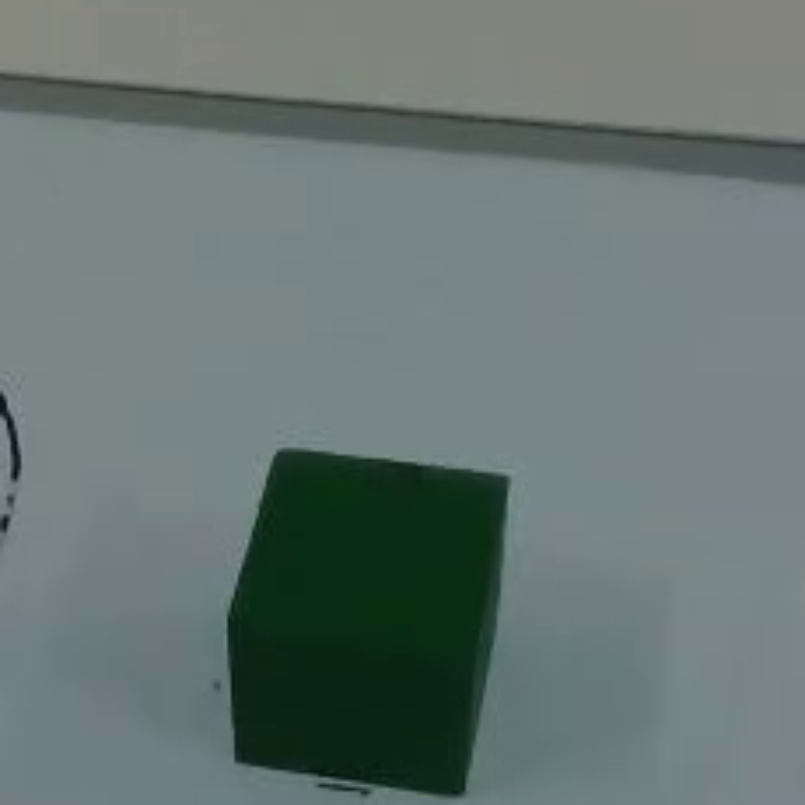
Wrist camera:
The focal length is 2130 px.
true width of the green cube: 2.0 inches
